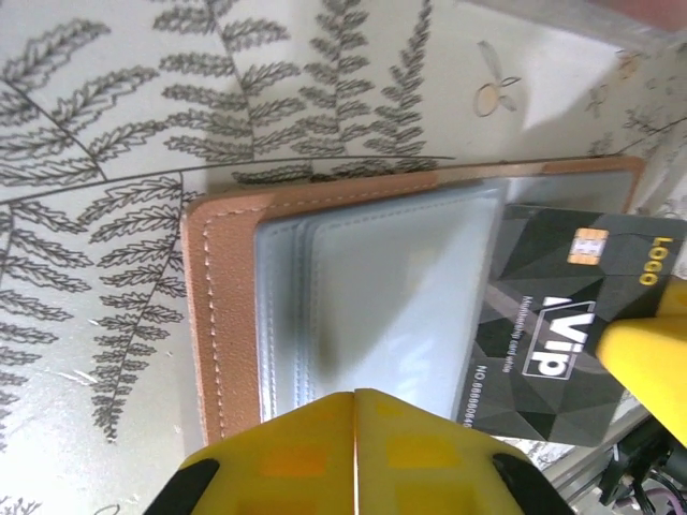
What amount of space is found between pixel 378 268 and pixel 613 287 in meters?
0.078

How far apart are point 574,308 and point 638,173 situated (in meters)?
0.067

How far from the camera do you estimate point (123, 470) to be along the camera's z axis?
0.089 metres

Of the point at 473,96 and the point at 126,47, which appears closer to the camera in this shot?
the point at 126,47

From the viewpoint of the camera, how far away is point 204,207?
74mm

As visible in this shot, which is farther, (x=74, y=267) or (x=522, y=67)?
(x=522, y=67)

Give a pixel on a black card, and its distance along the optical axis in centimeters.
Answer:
[558, 322], 12.8 centimeters

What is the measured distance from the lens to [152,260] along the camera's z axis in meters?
0.075

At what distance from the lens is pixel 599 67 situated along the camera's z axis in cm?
12.3

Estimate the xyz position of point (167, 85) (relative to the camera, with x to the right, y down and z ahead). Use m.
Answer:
(-0.028, -0.027, 0.065)

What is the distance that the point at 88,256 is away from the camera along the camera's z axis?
0.227ft

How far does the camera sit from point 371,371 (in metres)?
0.109

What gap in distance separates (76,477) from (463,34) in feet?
0.408

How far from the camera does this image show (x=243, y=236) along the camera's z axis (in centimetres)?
7.9

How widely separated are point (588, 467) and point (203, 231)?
35.2cm

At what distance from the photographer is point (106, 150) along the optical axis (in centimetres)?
6.5

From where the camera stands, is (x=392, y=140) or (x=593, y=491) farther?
(x=593, y=491)

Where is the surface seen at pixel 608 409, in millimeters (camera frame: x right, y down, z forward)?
(88, 51, 140)
